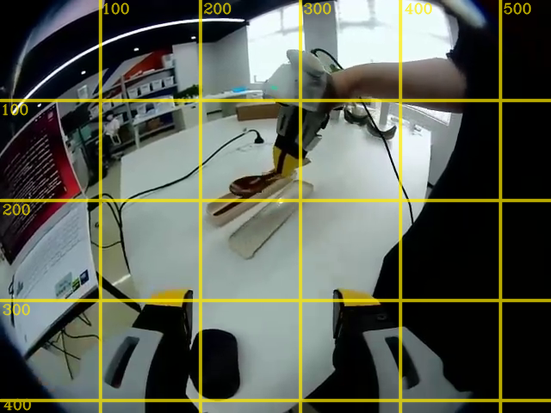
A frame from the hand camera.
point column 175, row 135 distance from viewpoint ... 0.89 m
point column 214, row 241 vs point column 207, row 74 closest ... point column 214, row 241
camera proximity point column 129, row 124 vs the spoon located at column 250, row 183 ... the spoon located at column 250, row 183
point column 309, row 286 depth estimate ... 0.24 m
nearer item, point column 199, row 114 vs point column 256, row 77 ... point column 199, row 114
